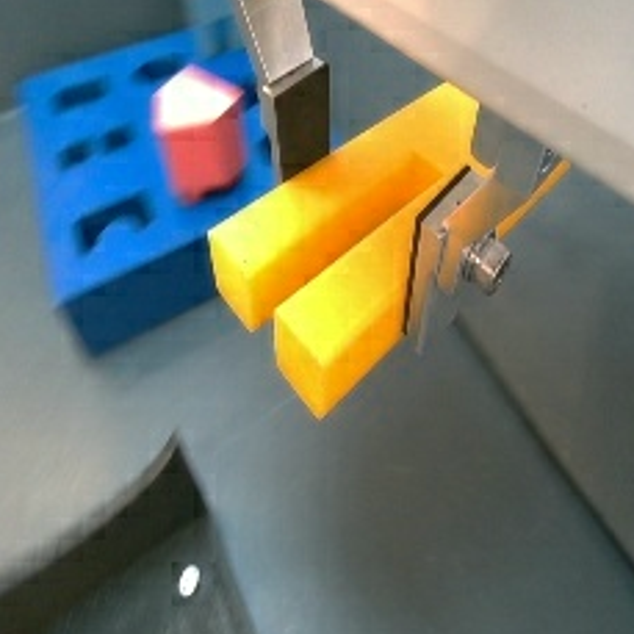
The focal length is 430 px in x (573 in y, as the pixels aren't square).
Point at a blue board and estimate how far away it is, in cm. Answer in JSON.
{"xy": [125, 258], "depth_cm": 29.7}
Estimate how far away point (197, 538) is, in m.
0.256
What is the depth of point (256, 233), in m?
0.138
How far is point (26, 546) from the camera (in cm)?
25.8
